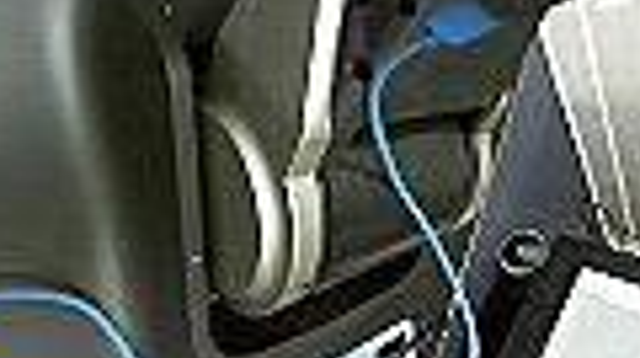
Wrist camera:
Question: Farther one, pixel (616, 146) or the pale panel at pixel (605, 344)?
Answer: pixel (616, 146)

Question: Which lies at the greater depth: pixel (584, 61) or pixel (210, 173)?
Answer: pixel (584, 61)

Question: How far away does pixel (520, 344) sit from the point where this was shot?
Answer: 1.098 metres

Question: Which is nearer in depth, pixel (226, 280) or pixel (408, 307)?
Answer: pixel (226, 280)

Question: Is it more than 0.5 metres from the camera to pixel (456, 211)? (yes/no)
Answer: no

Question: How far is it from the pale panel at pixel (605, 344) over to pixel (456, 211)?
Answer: 0.957 metres

